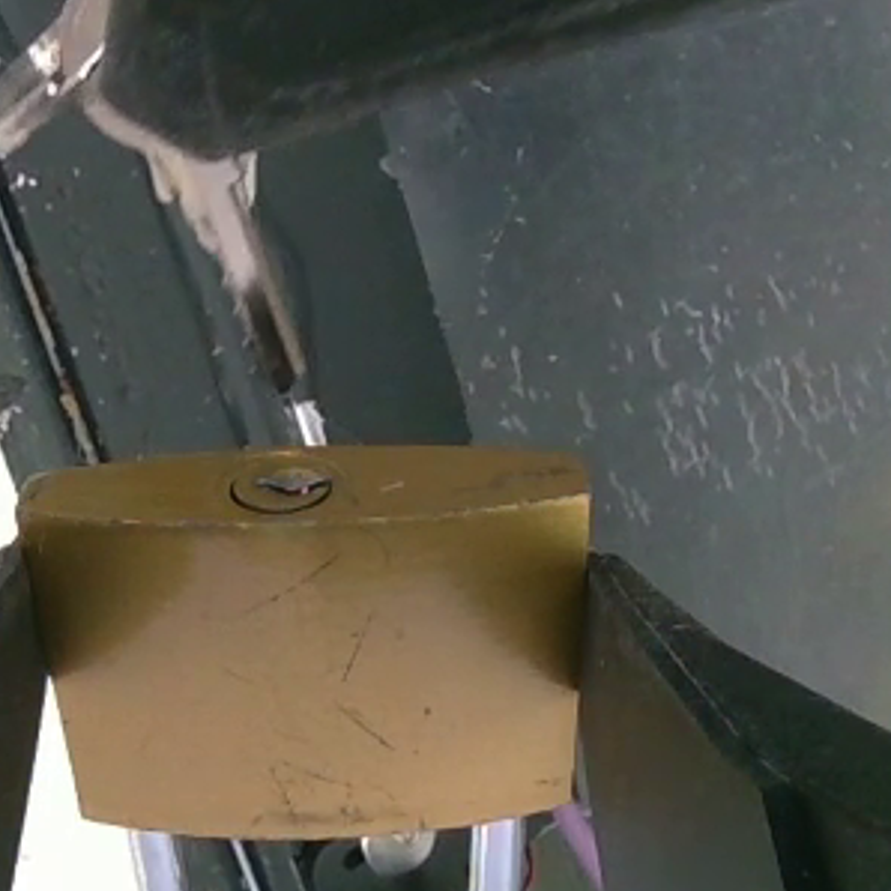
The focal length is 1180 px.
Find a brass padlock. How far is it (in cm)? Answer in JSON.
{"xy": [318, 644], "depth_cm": 13.5}
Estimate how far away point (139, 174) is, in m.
0.341
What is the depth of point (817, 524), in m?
0.511
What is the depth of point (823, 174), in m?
0.504
